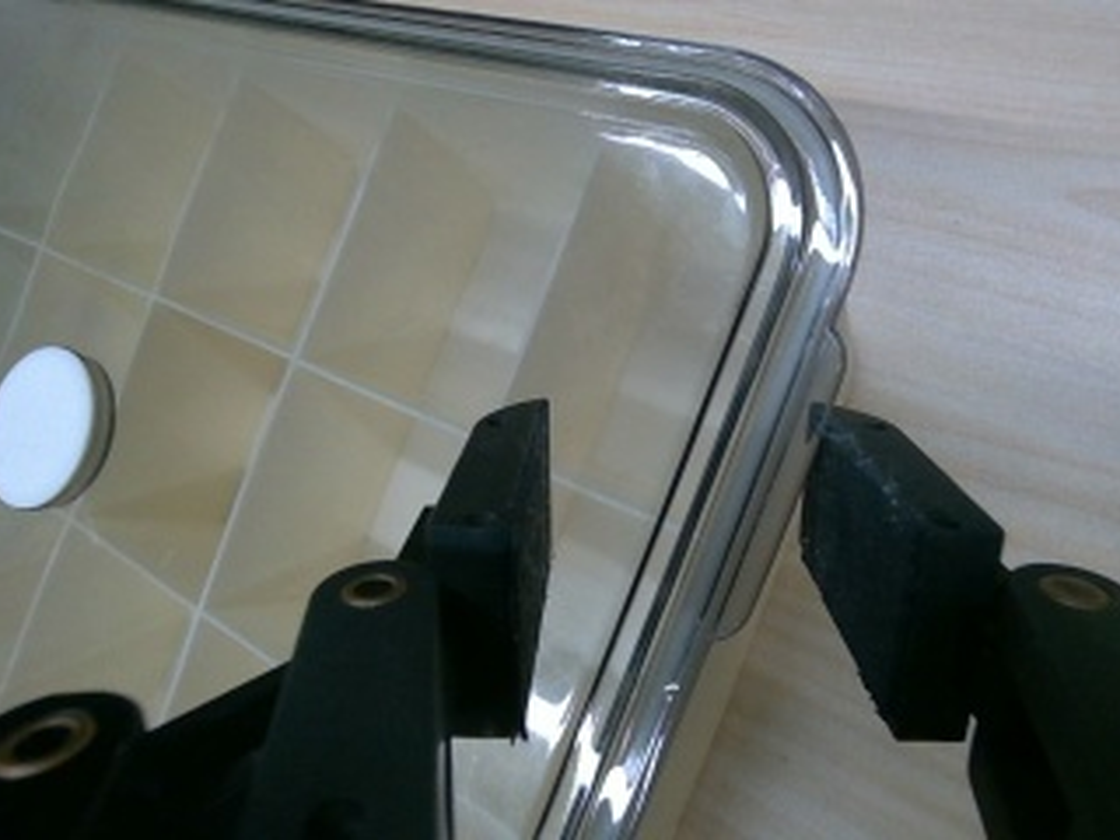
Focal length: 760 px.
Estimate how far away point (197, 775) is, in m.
0.062
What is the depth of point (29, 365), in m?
0.161
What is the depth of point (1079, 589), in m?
0.072
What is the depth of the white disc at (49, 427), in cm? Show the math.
Physical span ~ 3.3 cm
Opposite edges: (49, 348), (49, 505)
Span in the image = 505 - 348 = 157 px
Depth = focal length * physical span / span in the image = 760 * 3.3 / 157 = 16.0 cm
